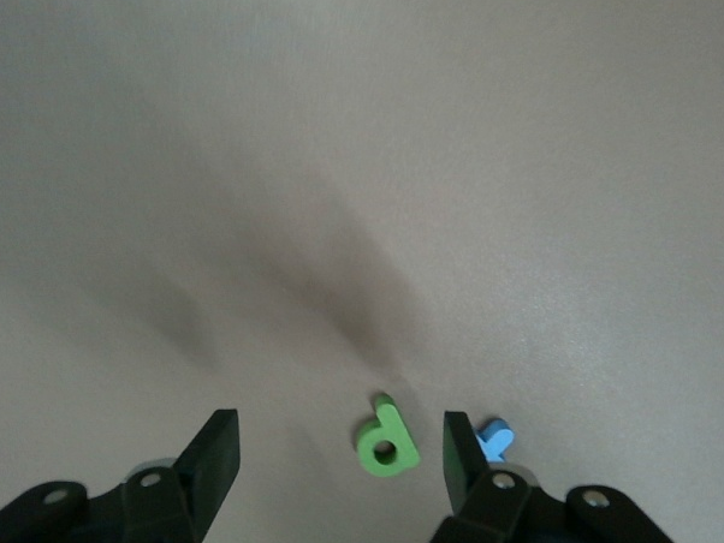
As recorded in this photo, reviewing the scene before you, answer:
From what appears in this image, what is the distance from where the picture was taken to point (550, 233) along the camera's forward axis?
188mm

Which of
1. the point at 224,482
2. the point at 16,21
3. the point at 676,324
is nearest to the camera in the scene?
the point at 224,482

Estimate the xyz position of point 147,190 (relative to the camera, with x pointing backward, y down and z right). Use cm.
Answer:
(-18.2, -3.2, -8.3)

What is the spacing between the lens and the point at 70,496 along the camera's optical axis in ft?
0.34

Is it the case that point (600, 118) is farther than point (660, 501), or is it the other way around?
point (660, 501)

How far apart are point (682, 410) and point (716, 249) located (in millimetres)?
73

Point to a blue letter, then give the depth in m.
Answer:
[496,439], 0.198 m

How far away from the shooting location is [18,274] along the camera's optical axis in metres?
0.19

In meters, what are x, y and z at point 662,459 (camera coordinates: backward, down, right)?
(-0.209, 0.086, 0.137)

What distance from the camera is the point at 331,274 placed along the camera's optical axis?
0.19 m

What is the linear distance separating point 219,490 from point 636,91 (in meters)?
0.20

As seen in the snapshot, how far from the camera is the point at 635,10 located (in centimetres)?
17.1

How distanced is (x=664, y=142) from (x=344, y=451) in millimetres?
184

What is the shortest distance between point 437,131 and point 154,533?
0.15 metres

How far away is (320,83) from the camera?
0.17 metres

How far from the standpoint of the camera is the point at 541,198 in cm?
18.5

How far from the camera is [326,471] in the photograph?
0.21 metres

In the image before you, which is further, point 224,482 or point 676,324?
point 676,324
